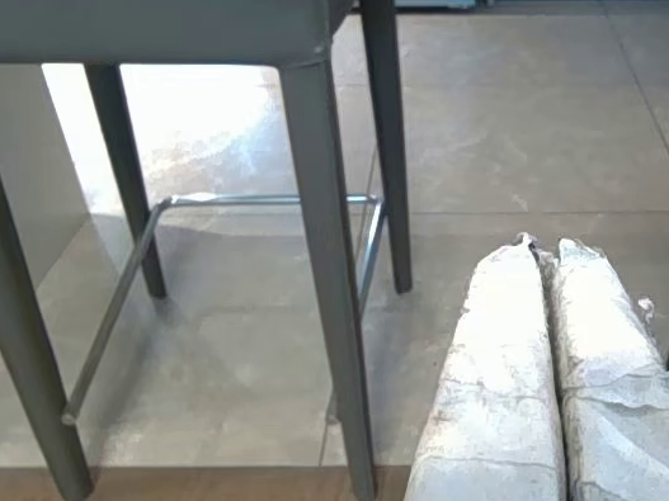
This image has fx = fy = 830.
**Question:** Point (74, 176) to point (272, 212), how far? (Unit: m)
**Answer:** 0.34 m.

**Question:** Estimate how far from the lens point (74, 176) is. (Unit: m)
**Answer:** 1.54 m.

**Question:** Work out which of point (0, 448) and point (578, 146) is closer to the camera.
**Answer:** Point (0, 448).

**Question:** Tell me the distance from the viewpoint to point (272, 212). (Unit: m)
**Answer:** 1.53 m.

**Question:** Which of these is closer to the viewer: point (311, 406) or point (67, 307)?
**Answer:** Point (311, 406).

